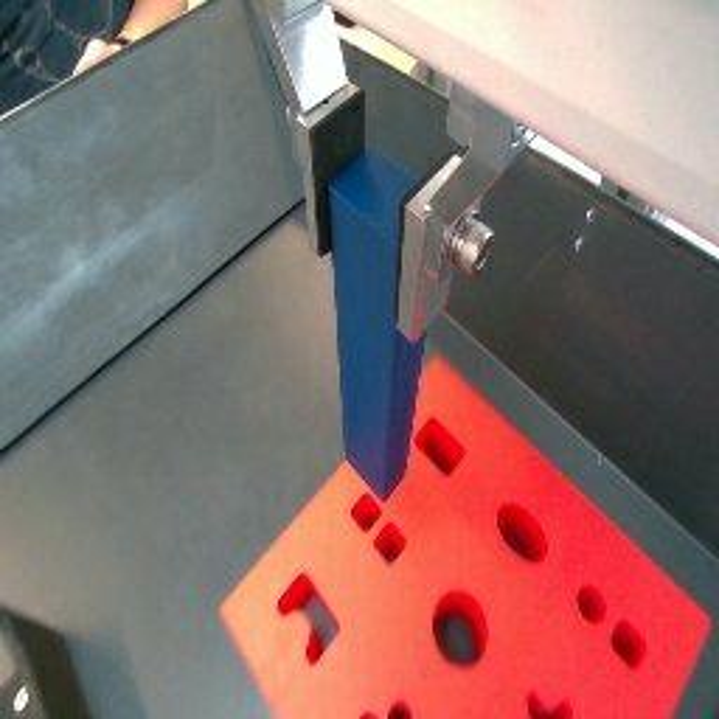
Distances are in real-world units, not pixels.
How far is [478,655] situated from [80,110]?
54.6cm

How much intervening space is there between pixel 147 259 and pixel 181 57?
7.28 inches

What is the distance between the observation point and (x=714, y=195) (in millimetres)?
59

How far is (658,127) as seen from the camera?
6.0 cm

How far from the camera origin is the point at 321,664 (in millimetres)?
282

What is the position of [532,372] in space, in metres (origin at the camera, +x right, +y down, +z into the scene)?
(0.169, 0.009, 0.408)

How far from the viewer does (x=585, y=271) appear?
34.3cm

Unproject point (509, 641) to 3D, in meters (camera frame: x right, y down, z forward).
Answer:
(0.102, 0.136, 0.279)

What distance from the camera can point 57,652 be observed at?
33.0cm

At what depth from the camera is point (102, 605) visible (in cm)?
35.9

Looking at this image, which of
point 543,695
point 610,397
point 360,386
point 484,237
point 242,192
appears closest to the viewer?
point 484,237

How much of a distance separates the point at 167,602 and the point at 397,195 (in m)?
0.336

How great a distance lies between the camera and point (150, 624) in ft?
1.146

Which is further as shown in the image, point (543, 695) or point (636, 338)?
point (636, 338)

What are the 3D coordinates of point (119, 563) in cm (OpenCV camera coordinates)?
(-20.0, 13.2, 37.4)

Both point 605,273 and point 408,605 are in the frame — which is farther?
point 605,273

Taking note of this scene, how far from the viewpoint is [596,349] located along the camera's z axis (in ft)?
1.166

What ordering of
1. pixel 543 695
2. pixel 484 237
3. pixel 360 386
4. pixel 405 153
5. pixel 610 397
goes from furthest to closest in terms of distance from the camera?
pixel 405 153 > pixel 610 397 > pixel 543 695 > pixel 360 386 > pixel 484 237

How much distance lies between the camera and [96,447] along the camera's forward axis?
427 mm

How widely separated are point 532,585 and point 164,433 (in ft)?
1.111

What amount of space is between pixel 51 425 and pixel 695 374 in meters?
0.567

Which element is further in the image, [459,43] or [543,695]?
[543,695]

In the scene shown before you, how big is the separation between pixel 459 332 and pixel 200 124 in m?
0.349
